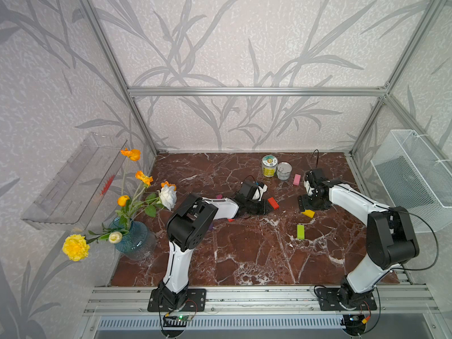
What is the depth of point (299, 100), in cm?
102.6
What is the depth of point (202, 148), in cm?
125.9
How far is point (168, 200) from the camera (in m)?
0.710
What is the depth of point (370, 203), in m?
0.542
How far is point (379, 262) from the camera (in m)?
0.483
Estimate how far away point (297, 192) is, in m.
1.052
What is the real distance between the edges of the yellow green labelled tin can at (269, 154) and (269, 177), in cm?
12.6
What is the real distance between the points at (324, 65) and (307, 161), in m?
0.497
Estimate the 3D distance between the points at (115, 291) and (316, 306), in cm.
74.5
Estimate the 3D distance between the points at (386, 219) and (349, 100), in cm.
71.4
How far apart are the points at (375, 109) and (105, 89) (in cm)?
122.4
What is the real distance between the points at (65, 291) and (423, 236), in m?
1.270
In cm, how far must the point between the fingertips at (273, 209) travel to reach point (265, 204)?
10.9
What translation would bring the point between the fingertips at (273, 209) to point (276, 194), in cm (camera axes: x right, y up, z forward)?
3.2, 5.5, 9.1
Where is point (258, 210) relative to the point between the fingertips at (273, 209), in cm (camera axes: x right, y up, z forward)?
-7.4, 1.2, -8.7
